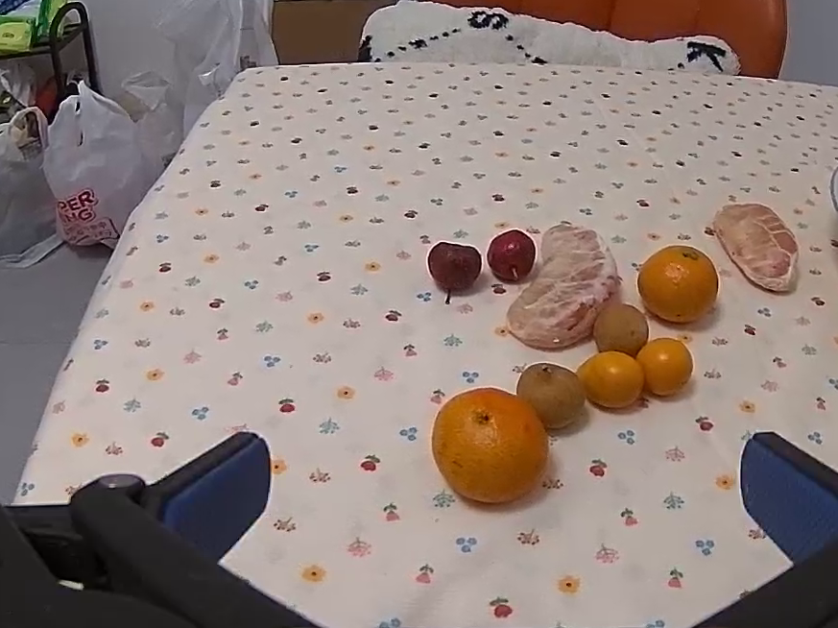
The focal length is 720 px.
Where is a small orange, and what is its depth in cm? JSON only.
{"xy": [679, 279], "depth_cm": 33.2}
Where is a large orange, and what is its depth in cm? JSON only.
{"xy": [487, 435], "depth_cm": 24.2}
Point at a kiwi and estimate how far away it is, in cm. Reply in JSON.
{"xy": [551, 388], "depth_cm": 27.9}
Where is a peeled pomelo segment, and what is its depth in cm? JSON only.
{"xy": [758, 240], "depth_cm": 38.7}
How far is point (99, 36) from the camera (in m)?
1.603
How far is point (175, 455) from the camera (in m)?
0.255
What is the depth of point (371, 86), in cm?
55.0
